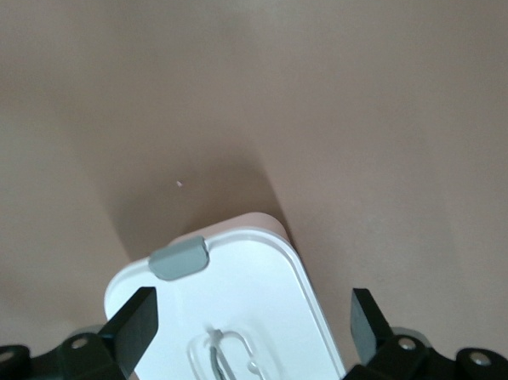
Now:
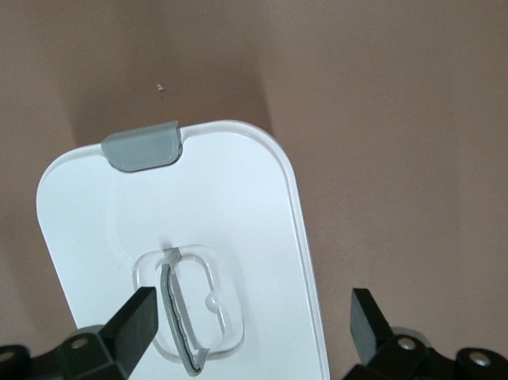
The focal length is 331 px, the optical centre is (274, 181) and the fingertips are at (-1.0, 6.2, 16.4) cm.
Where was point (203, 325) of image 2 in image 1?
out of view
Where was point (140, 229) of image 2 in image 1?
[187, 319]
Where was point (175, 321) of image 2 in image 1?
out of view
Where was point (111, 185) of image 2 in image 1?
[160, 292]
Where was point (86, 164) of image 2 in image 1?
[139, 280]
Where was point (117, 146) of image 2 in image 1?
[160, 264]
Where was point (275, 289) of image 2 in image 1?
[300, 348]
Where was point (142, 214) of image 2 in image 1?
[187, 308]
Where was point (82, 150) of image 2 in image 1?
[134, 268]
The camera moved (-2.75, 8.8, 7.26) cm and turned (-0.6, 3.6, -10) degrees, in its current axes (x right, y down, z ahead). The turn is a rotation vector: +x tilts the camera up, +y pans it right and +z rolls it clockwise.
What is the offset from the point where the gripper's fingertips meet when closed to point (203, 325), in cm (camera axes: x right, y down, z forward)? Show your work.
Match in image 1: out of view, so can't triangulate
Depth: about 32.0 cm
Right of the camera: about -7.0 cm
Down from the camera: about 14.1 cm
Offset = (right, down, depth) - fingertips = (-7.0, 14.1, 32.0) - (-1.0, 6.2, 16.4) = (-6.0, 7.9, 15.6) cm
Between the fingers? no
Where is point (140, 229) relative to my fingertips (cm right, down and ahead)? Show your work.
Match in image 1: (187, 319)
Lens distortion: small
With the camera's turn undone = (187, 319) rotated by (0.6, -3.6, 10) degrees = (142, 299)
Parallax in y = 299 - 229 = 70 px
Pixels from centre = 299 - 181 = 118 px
Depth = (focal length * move down - pixels from centre * move ahead) / parallax = (331 * 8.8 - 118 * 7.26) / 70 = (2912.8 - 856.68) / 70 = 2056.12 / 70 = 29.4 cm
Right of the camera = (x - centre x) * depth / focal length = (140 - 274) * 29.4 / 331 = -11.9 cm
Down from the camera = (y - centre y) * depth / focal length = (229 - 181) * 29.4 / 331 = 4.3 cm
Offset = (right, down, depth) - fingertips = (-11.9, 4.3, 29.4) - (-1.0, 6.2, 16.4) = (-10.9, -1.9, 13.0) cm
Between the fingers? no
